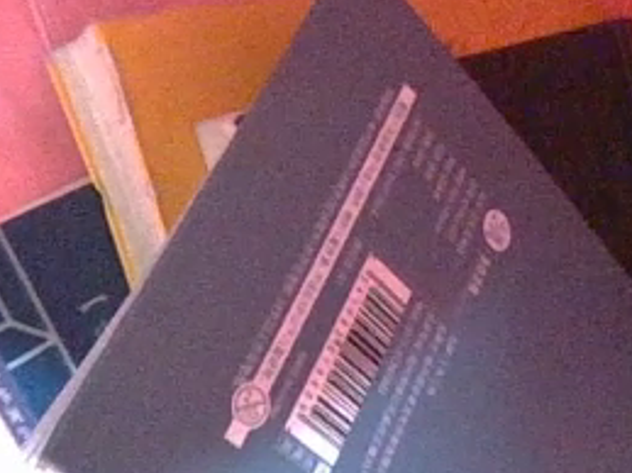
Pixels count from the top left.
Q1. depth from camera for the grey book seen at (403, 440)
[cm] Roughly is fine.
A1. That's 15 centimeters.

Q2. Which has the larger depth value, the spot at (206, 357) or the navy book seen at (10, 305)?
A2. Farther: the navy book seen at (10, 305)

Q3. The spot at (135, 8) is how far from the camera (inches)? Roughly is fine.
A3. I'd say 7 inches.

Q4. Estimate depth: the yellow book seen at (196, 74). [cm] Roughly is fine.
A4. 16 centimeters, roughly.

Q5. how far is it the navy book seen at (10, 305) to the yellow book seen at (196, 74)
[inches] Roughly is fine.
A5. Roughly 2 inches in a straight line.

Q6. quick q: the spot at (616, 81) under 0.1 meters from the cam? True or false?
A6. false

